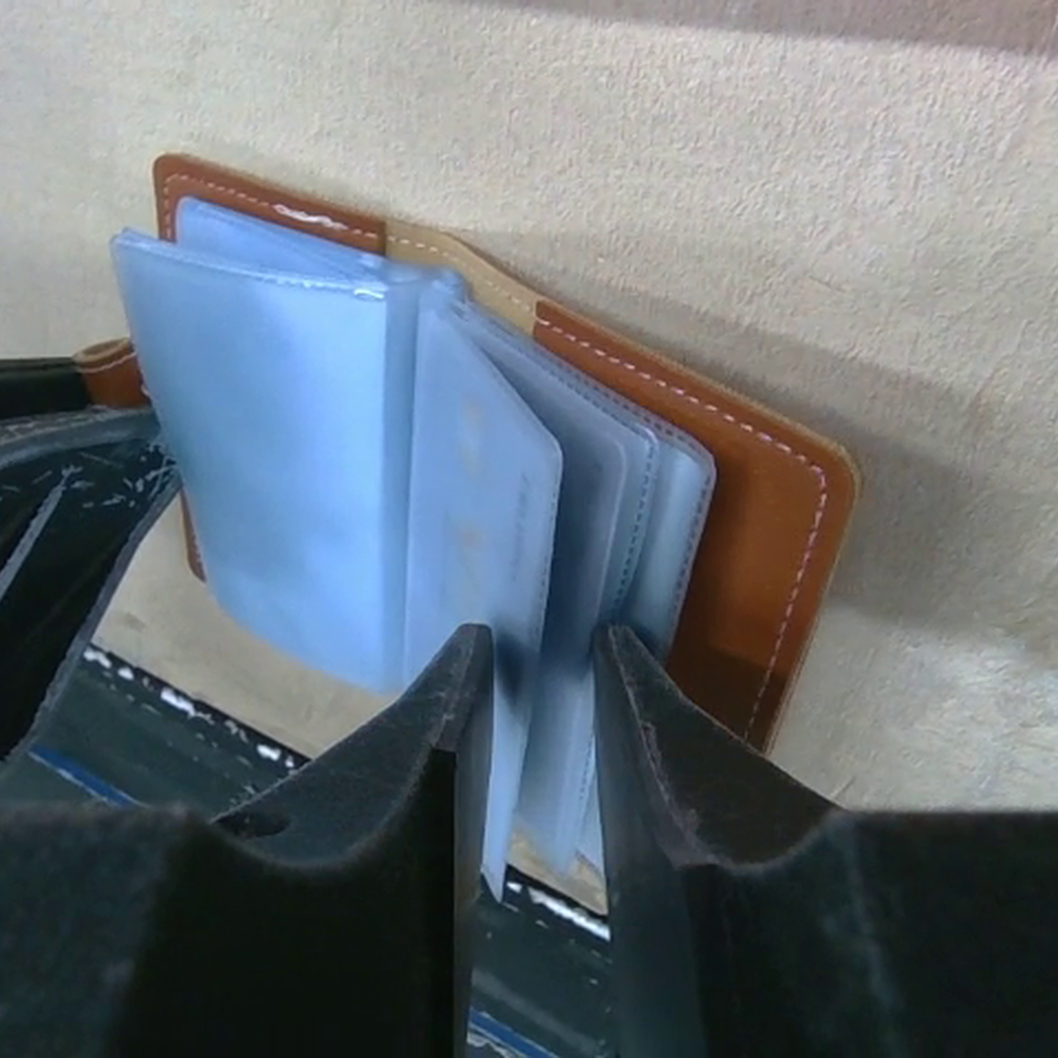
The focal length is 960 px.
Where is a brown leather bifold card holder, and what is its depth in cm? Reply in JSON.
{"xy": [459, 461], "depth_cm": 15.7}
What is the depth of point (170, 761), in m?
0.298
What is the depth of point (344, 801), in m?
0.080
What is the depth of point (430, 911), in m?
0.083
